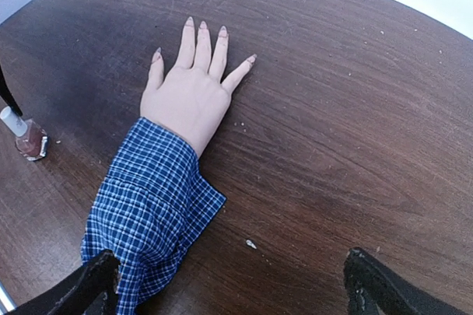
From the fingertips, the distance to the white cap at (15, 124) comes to 23.9 cm.
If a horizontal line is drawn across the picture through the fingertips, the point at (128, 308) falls below it.
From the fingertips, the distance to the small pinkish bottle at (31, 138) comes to 24.2 cm.
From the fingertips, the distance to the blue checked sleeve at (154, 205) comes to 8.0 cm.
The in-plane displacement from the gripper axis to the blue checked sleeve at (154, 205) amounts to 4.8 cm to the left and 2.0 cm down.
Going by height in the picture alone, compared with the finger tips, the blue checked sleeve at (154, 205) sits higher.
